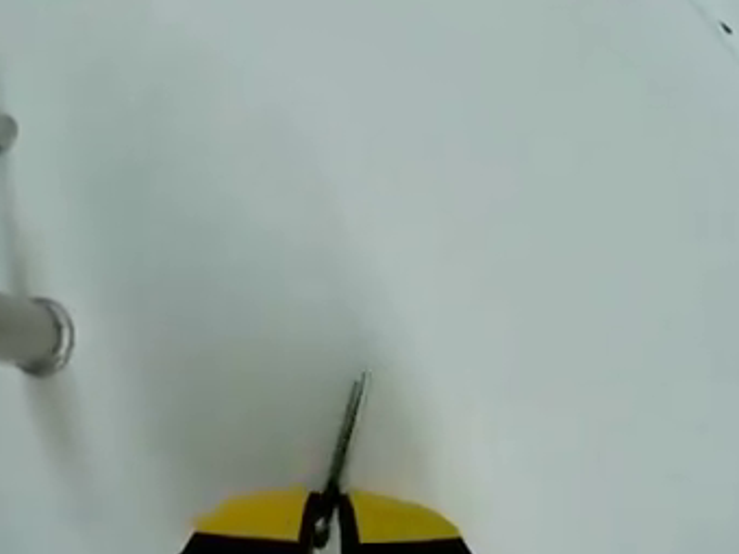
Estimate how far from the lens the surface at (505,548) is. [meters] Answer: 0.119 meters
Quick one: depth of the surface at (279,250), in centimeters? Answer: 13.4 centimeters
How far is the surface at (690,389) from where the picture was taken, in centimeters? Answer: 13.7 centimeters
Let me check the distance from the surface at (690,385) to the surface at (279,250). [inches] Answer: 6.1 inches
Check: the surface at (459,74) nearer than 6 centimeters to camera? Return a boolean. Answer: false
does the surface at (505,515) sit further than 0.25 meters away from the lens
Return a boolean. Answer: false
